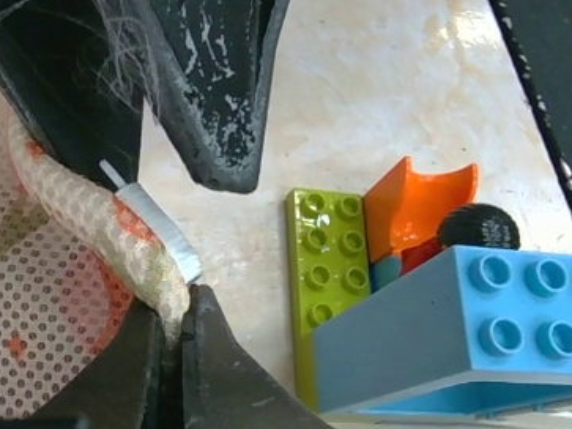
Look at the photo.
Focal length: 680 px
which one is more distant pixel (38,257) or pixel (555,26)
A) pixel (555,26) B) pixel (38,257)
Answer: A
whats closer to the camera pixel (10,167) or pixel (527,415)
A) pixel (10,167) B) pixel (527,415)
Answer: A
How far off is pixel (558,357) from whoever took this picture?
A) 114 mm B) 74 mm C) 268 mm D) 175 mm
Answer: D
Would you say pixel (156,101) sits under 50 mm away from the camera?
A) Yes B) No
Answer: B
